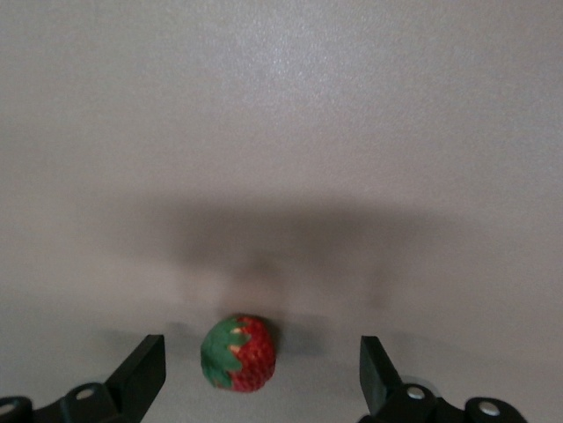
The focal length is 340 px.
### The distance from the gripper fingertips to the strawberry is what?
Approximately 0.027 metres

